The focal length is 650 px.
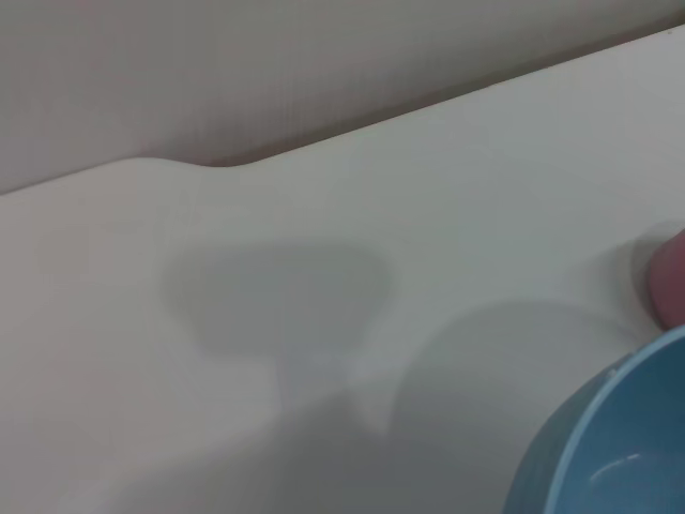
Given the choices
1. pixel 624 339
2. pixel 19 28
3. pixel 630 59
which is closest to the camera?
pixel 19 28

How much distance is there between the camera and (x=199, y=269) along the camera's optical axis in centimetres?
30.6

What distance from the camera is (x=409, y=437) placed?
279mm

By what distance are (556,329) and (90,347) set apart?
0.691ft

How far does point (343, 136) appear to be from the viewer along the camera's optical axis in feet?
1.14

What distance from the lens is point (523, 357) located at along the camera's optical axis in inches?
11.77

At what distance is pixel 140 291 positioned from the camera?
299 millimetres

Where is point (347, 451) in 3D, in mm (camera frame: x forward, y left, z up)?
(275, -5, -81)

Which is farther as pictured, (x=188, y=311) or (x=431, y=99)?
(x=431, y=99)

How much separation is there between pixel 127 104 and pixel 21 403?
13.8 cm

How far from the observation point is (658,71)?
0.38 m

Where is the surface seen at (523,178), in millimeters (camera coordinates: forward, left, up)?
(342, -98, 43)

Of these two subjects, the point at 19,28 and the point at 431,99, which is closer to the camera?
the point at 19,28

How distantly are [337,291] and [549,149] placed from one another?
0.14 m

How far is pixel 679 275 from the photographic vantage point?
11.40 inches

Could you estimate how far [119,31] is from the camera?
0.26m

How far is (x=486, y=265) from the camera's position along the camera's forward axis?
0.32m

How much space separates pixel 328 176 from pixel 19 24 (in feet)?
0.50

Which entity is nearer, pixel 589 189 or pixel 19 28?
pixel 19 28

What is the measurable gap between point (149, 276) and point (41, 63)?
0.328 ft

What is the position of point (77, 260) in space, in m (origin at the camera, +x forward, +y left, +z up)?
(0.304, 0.119, 0.000)

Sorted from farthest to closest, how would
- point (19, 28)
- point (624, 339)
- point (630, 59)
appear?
point (630, 59) → point (624, 339) → point (19, 28)

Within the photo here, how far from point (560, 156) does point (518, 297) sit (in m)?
0.09
